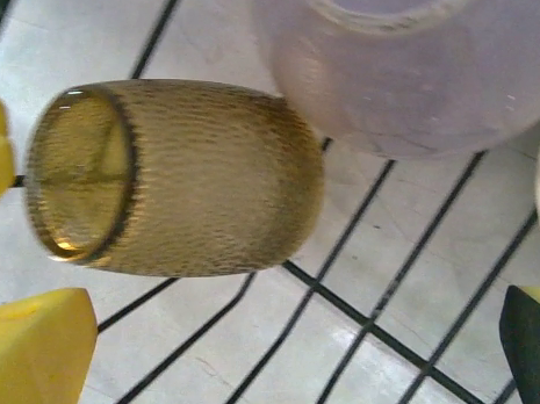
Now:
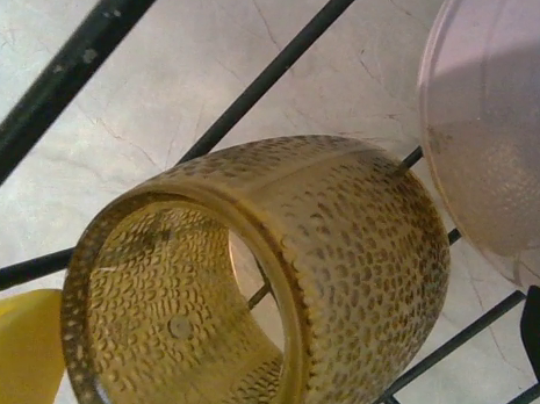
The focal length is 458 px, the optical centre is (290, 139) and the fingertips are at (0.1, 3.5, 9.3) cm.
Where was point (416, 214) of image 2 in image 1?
[270, 115]
